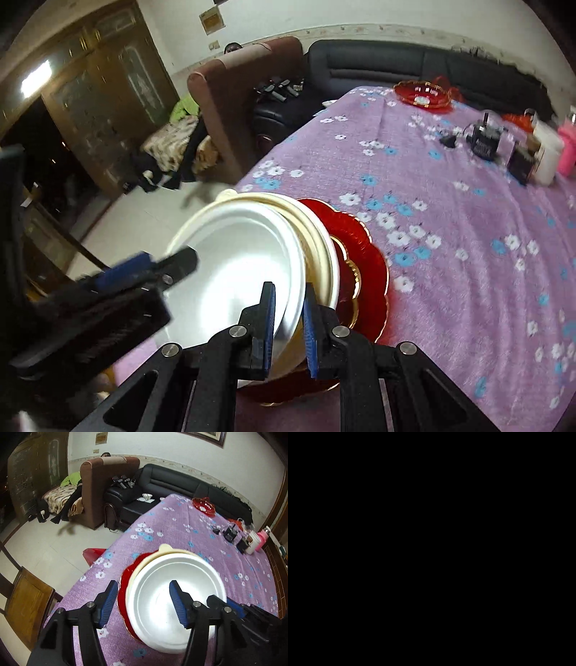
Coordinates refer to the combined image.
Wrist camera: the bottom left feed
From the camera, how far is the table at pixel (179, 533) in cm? 35.6
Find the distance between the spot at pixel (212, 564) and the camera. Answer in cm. 29.7
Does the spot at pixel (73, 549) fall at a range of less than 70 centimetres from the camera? Nope.
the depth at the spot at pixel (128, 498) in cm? 112.2
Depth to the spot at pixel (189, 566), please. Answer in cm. 16.0
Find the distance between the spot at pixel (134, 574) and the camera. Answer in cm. 14.2
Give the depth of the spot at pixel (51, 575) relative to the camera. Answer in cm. 88.5
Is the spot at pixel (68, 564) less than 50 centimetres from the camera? Nope.
